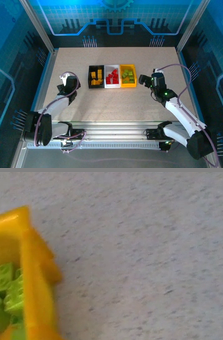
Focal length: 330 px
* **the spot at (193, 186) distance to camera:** 35.6 cm
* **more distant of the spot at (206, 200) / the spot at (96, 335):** the spot at (206, 200)
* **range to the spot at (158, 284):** 30.4 cm
